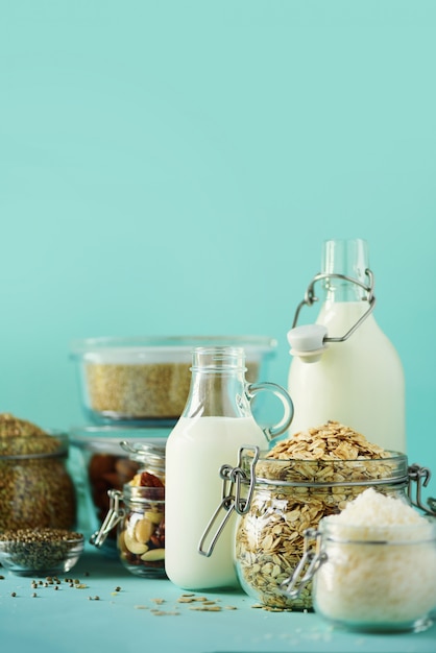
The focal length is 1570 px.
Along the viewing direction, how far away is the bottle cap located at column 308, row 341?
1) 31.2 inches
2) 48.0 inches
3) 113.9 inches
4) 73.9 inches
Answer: 2) 48.0 inches
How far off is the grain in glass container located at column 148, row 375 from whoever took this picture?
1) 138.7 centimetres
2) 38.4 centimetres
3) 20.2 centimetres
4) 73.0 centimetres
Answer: 1) 138.7 centimetres
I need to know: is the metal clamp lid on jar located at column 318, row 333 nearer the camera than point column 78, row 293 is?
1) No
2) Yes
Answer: 2) Yes
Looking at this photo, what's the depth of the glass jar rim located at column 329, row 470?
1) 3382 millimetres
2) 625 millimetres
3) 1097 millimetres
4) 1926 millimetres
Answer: 3) 1097 millimetres
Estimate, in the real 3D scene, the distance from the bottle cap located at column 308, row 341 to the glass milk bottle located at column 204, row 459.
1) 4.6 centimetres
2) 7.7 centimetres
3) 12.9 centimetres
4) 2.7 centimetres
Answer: 3) 12.9 centimetres
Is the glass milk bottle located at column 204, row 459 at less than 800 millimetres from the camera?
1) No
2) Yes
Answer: 1) No
